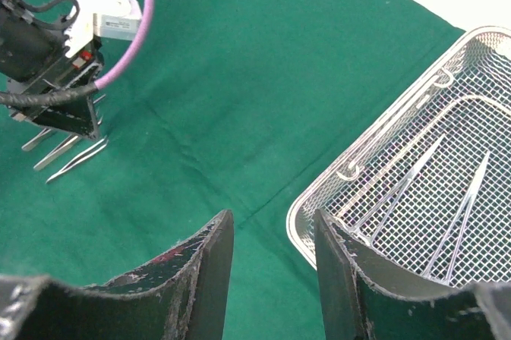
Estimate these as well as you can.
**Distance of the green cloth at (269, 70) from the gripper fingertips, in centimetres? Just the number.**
27.7

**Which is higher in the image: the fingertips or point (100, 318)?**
the fingertips

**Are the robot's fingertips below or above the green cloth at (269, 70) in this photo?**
below

